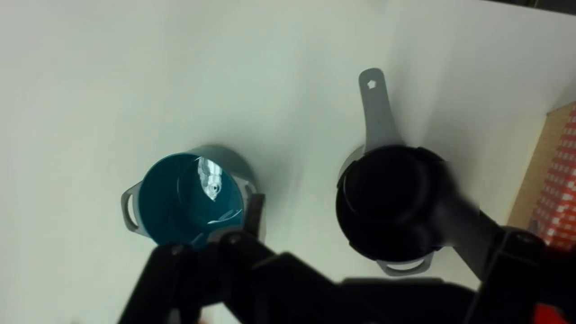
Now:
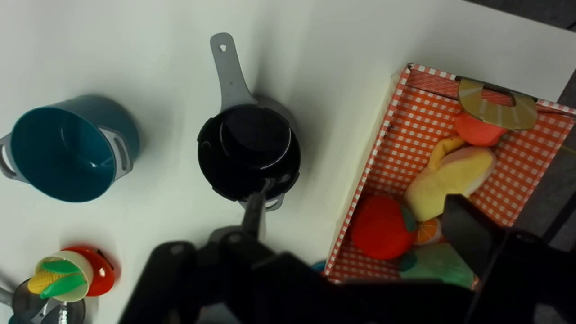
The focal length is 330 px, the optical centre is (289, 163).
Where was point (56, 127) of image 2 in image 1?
[175, 177]
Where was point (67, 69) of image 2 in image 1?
[191, 120]
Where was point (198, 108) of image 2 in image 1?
[320, 155]
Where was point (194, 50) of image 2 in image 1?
[321, 94]
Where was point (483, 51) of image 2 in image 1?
out of view
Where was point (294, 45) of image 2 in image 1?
[431, 83]
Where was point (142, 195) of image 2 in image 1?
hidden
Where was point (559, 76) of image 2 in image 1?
out of view
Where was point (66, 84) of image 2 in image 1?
[187, 135]
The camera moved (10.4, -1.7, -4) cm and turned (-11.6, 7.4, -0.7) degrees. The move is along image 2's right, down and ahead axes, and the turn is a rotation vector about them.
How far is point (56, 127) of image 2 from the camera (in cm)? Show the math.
Same point in image 1: (175, 177)
Lens distortion: small
Without the rotation = (175, 177) rotated by (11.6, -7.4, 0.7) degrees = (123, 107)
Parallax in x = 123 − 56 = 67 px
Pixels from centre = 123 − 289 = -166 px
Depth = (focal length × move right − pixels from centre × move ahead) / parallax = (330 × 10.4 − (-166) × (-4)) / 67 = (3432 − 664) / 67 = 2768 / 67 = 41.3 cm
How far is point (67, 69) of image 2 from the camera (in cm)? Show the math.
Same point in image 1: (191, 120)
Lens distortion: small
Without the rotation = (191, 120) rotated by (11.6, -7.4, 0.7) degrees = (137, 43)
Parallax in x = 137 − 67 = 70 px
Pixels from centre = 137 − 289 = -152 px
Depth = (focal length × move right − pixels from centre × move ahead) / parallax = (330 × 10.4 − (-152) × (-4)) / 70 = (3432 − 608) / 70 = 2824 / 70 = 40.3 cm
